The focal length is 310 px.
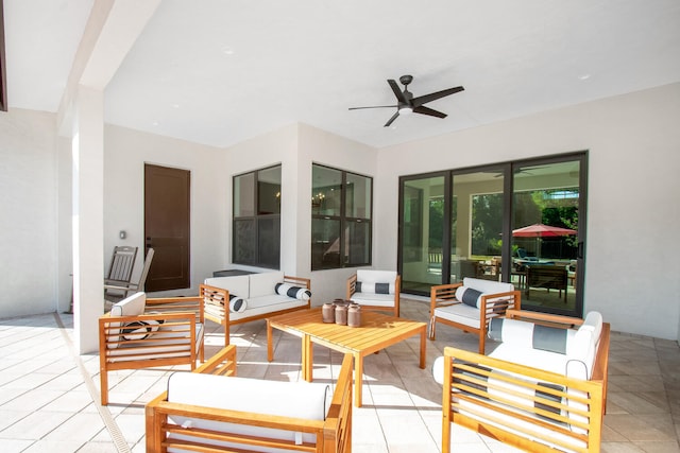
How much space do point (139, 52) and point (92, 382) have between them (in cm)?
308

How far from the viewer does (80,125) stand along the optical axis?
10.3 feet

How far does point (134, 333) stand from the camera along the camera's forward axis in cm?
236

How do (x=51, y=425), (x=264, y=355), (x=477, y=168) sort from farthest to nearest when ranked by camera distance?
(x=477, y=168) > (x=264, y=355) > (x=51, y=425)

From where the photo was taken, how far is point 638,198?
4.04 metres

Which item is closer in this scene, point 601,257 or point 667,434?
point 667,434

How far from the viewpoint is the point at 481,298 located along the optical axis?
3.31 metres

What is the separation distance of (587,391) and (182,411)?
164 cm

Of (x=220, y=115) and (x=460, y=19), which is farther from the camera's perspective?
(x=220, y=115)

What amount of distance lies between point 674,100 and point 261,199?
609 centimetres

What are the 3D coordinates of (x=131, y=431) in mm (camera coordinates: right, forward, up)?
(-1310, 1972, -1287)

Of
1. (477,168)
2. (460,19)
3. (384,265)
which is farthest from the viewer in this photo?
(384,265)

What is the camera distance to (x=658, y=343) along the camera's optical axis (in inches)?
147

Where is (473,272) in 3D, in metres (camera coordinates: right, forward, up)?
(2.34, 5.52, -0.80)

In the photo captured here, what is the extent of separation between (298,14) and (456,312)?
339cm

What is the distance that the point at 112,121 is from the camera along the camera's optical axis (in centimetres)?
512

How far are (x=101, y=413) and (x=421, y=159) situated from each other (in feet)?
18.6

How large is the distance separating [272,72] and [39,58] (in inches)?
93.2

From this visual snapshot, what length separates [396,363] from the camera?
121 inches

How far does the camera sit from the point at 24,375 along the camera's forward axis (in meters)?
2.72

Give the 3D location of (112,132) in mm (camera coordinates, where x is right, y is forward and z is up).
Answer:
(-3810, 5254, 1581)

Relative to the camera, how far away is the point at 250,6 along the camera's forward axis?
251 cm
